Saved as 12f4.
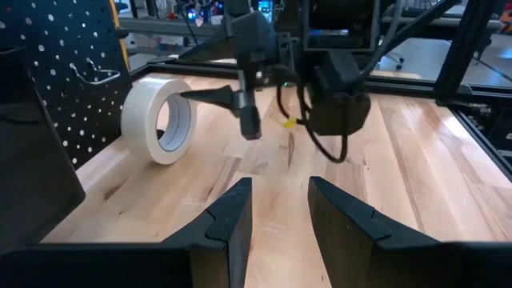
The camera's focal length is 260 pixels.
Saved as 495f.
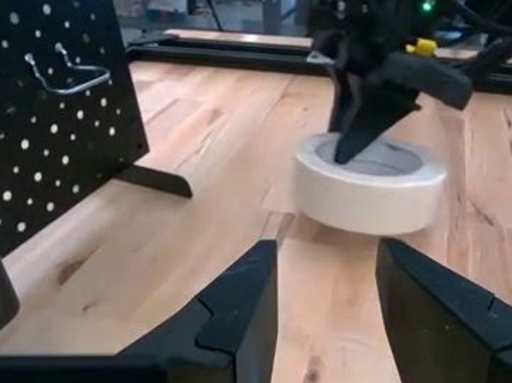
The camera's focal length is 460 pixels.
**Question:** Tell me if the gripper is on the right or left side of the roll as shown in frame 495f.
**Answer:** Left

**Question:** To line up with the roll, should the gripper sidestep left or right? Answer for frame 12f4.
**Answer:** Left

